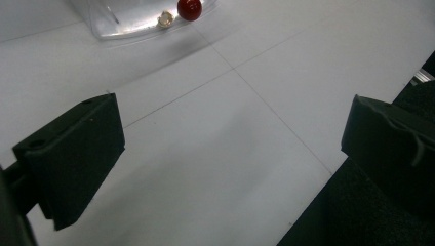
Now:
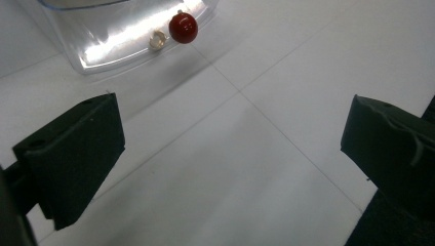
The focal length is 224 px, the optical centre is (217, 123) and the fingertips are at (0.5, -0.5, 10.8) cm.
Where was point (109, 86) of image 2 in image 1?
[121, 53]
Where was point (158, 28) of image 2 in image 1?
[166, 9]
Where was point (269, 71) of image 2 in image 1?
[260, 56]
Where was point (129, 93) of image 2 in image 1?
[138, 60]
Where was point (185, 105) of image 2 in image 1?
[185, 75]
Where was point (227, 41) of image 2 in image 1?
[225, 28]
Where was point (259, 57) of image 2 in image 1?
[252, 44]
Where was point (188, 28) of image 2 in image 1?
[193, 7]
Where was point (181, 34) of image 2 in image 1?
[187, 12]
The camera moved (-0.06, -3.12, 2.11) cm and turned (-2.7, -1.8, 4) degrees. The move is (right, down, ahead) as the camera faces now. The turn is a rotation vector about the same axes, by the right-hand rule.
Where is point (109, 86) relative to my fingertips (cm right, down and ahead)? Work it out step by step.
Same point in image 1: (121, 53)
Lens distortion: small
Corrected for the turn = (121, 53) rotated by (2.7, 1.8, -4) degrees = (123, 49)
Shift in y = 49 − 86 = -37 px
Pixels from centre = 49 − 123 = -74 px
Depth = (focal length × move down − pixels from centre × move ahead) ÷ shift = (224 × (-3.12) − (-74) × 2.11) ÷ (-37) = (-698.88 − (-156.14)) ÷ (-37) = -542.74 ÷ (-37) = 14.7 cm
Right of the camera = (x − centre x) × depth ÷ focal length = (109 − 217) × 14.7 ÷ 224 = -7.1 cm
Down from the camera = (y − centre y) × depth ÷ focal length = (86 − 123) × 14.7 ÷ 224 = -2.4 cm
From the fingertips = (right, down, depth) − fingertips = (-7.1, -2.4, 14.7) − (0.5, -0.5, 10.8) = (-7.6, -1.9, 3.9) cm
Would the fingertips close on that exact spot? no
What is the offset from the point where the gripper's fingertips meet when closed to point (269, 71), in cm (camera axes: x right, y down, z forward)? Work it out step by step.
Same point in image 1: (260, 56)
Lens distortion: small
Corrected for the turn = (260, 56) rotated by (2.7, 1.8, -4) degrees = (263, 41)
Shift in y = 41 − 71 = -30 px
Pixels from centre = 41 − 123 = -82 px
Depth = (focal length × move down − pixels from centre × move ahead) ÷ shift = (224 × (-3.12) − (-82) × 2.11) ÷ (-30) = (-698.88 − (-173.02)) ÷ (-30) = -525.86 ÷ (-30) = 17.5 cm
Right of the camera = (x − centre x) × depth ÷ focal length = (269 − 217) × 17.5 ÷ 224 = 4.1 cm
Down from the camera = (y − centre y) × depth ÷ focal length = (71 − 123) × 17.5 ÷ 224 = -4.1 cm
From the fingertips = (right, down, depth) − fingertips = (4.1, -4.1, 17.5) − (0.5, -0.5, 10.8) = (3.6, -3.6, 6.7) cm
Would the fingertips close on that exact spot? no
